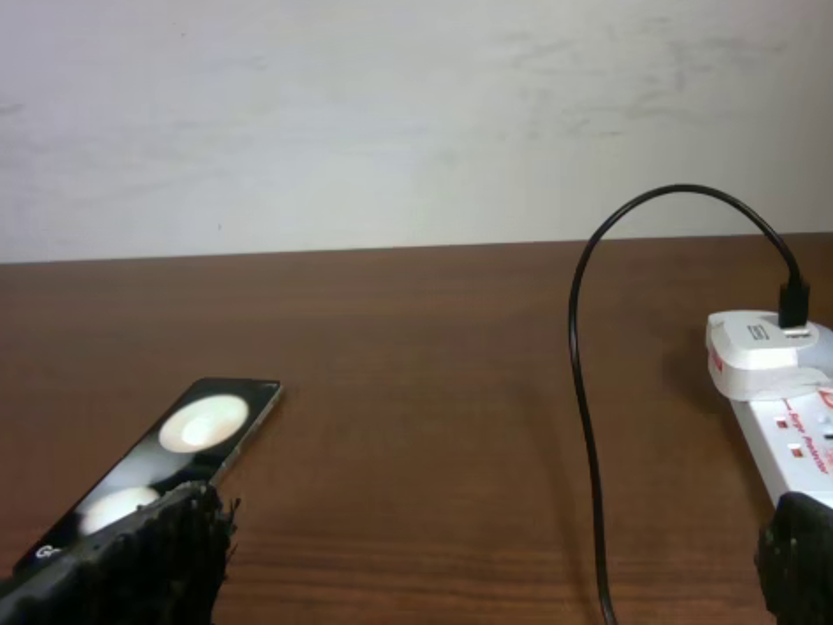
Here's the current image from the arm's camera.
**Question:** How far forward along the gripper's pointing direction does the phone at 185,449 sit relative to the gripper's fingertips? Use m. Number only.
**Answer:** 0.221

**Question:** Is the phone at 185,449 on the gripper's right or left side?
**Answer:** left

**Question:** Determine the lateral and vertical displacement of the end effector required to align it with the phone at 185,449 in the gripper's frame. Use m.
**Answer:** 0.204 left and 0.165 down

